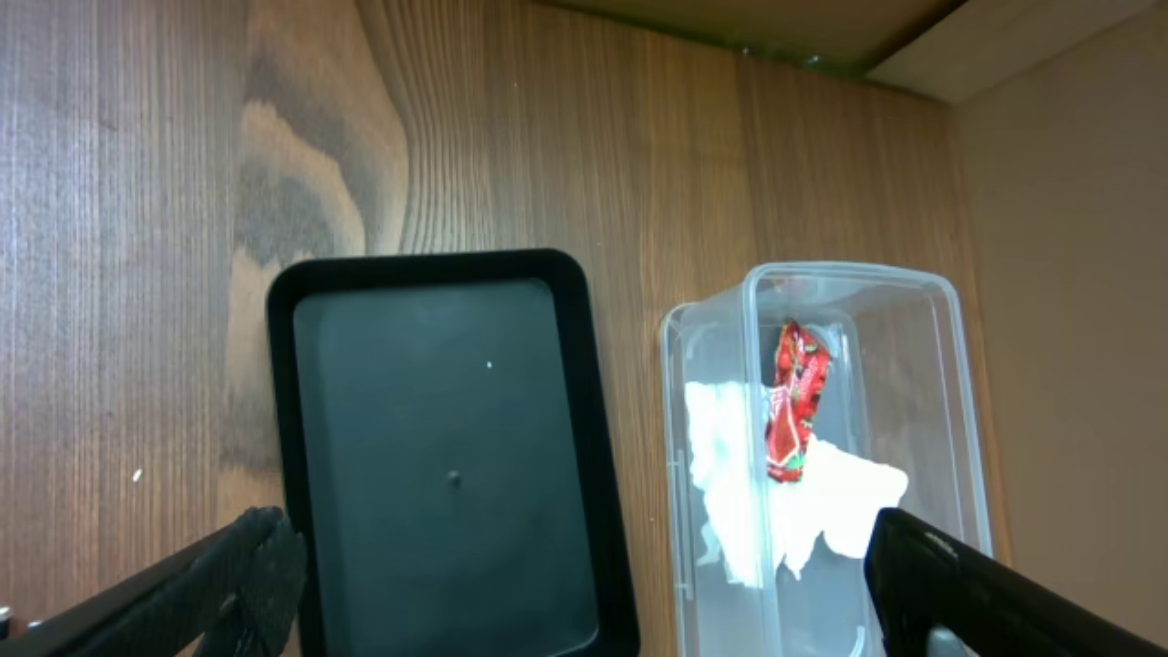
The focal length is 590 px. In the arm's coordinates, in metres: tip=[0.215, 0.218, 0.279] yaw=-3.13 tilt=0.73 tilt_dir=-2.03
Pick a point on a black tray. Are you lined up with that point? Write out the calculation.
Black tray: pixel (448, 457)
Spot straight below the gripper: (401, 462)
Error right in the image ≈ 0.028 m
Error up in the image ≈ 0.004 m
Image right, in the arm's axes = (cos(yaw), sin(yaw)) = (cos(-3.13), sin(-3.13)) = (-1.000, -0.012)
Image up, in the arm's axes = (-sin(yaw), cos(yaw)) = (0.012, -1.000)
Move = error right × image right + error up × image up = 0.028 × (-1.000, -0.012) + 0.004 × (0.012, -1.000) = (-0.028, -0.004) m
New position = tip + move = (0.215, 0.218) + (-0.028, -0.004) = (0.187, 0.214) m
Length of the move = √((-0.028)² + (-0.004)²) = 0.028 m
Lined up (within 0.02 m)? 0.028 ≥ 0.02, so no
